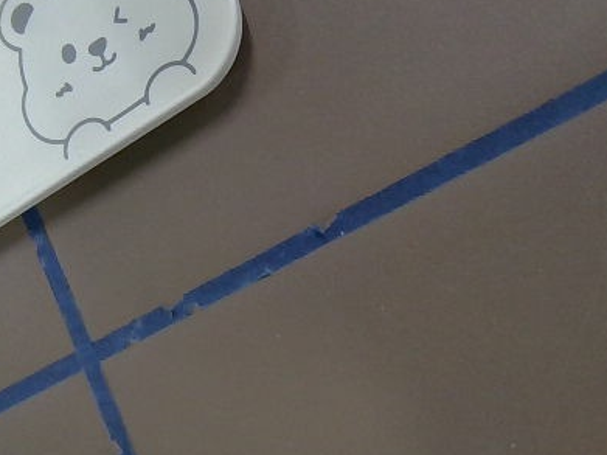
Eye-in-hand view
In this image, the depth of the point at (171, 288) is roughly 32.3cm.
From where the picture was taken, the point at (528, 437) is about 26.8cm away.
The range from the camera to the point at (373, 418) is 28.9cm.
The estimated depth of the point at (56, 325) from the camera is 34.5cm.
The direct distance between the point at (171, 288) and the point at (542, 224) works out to 16.1cm.
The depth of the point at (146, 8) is 32.9cm.
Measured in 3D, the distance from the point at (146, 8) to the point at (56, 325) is 15.5cm.
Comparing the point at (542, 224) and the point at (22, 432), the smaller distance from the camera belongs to the point at (542, 224).
